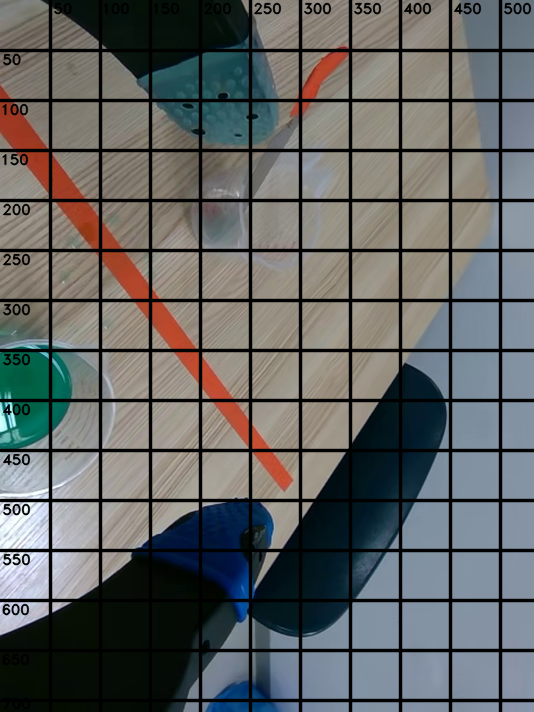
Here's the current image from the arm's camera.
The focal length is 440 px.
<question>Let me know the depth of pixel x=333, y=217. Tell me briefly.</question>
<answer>Estimated at 20 in.</answer>
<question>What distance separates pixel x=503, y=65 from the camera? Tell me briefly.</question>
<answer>Somewhere near 30 in.</answer>
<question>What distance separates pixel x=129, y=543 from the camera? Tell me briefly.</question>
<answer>The depth is 16 in.</answer>
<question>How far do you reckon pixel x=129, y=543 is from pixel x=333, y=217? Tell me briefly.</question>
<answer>Straight line: 16 in.</answer>
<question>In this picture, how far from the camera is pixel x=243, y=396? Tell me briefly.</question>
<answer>Estimated at 19 in.</answer>
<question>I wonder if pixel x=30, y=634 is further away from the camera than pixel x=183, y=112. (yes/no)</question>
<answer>no</answer>
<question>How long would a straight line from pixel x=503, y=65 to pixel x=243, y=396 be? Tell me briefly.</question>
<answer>Around 30 in, point to point.</answer>
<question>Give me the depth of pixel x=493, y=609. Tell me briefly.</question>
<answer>I'd say 38 in.</answer>
